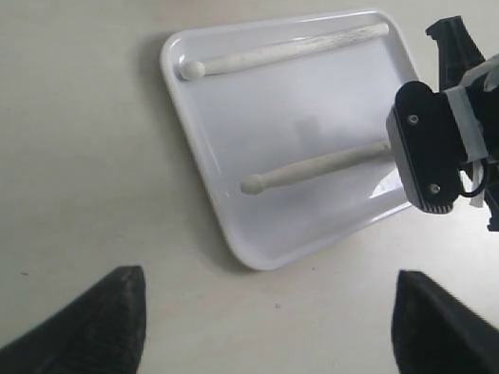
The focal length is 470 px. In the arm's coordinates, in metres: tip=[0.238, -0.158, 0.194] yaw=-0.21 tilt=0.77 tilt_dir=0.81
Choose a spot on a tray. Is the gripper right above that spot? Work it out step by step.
Tray: at (265, 118)
Going straight down, the gripper lands at: (122, 307)
Error right in the image: about 0.100 m
Error up in the image: about 0.152 m
Image right, in the arm's axes = (cos(yaw), sin(yaw)) = (cos(-0.21), sin(-0.21)) = (0.978, -0.208)
Image up, in the arm's axes = (-sin(yaw), cos(yaw)) = (0.208, 0.978)
Move = error right * image right + error up * image up = 0.100 * (0.978, -0.208) + 0.152 * (0.208, 0.978) = (0.129, 0.128) m
New position = tip + move = (0.238, -0.158) + (0.129, 0.128) = (0.367, -0.030) m
Distance to move = sqrt(0.129^2 + 0.128^2) = 0.182 m
Lined up (within 0.02 m)? 0.182 >= 0.02, so no
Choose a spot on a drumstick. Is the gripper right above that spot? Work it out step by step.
Drumstick: at (297, 48)
Going straight down, the gripper lands at: (122, 307)
Error right in the image: about 0.129 m
Error up in the image: about 0.222 m
Image right, in the arm's axes = (cos(yaw), sin(yaw)) = (cos(-0.21), sin(-0.21)) = (0.978, -0.208)
Image up, in the arm's axes = (-sin(yaw), cos(yaw)) = (0.208, 0.978)
Move = error right * image right + error up * image up = 0.129 * (0.978, -0.208) + 0.222 * (0.208, 0.978) = (0.172, 0.190) m
New position = tip + move = (0.238, -0.158) + (0.172, 0.190) = (0.410, 0.032) m
Distance to move = sqrt(0.172^2 + 0.190^2) = 0.256 m
Lined up (within 0.02 m)? 0.256 >= 0.02, so no
